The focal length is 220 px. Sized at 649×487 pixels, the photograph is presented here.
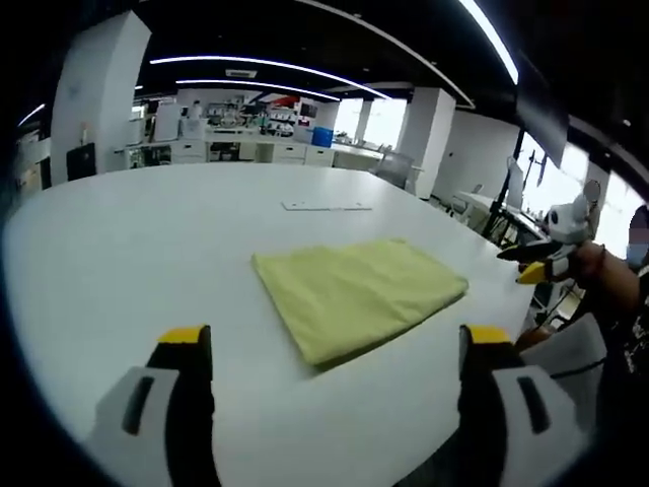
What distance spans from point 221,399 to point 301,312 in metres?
0.153

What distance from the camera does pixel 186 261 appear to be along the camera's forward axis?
295 mm

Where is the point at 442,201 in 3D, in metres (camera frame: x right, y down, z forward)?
(2.725, -0.940, 4.795)

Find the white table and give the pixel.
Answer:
(132, 233)

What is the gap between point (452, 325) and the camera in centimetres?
29.3

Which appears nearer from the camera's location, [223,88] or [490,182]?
[490,182]

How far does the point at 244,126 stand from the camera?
15.846ft

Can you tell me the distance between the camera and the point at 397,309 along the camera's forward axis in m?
0.307

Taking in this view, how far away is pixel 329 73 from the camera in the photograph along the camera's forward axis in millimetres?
3968

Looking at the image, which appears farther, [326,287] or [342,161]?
[342,161]

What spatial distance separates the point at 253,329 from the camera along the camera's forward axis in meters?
0.230

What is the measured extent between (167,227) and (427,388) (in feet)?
1.755

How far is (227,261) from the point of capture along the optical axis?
32.6cm

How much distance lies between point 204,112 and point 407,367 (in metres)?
6.789

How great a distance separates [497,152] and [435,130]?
5.381 ft

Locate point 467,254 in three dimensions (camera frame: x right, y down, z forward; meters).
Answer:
(0.410, 0.045, 0.559)

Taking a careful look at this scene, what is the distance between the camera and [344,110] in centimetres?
636.1

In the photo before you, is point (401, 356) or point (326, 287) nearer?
point (401, 356)

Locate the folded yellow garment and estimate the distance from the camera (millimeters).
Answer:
[357, 294], 322 millimeters
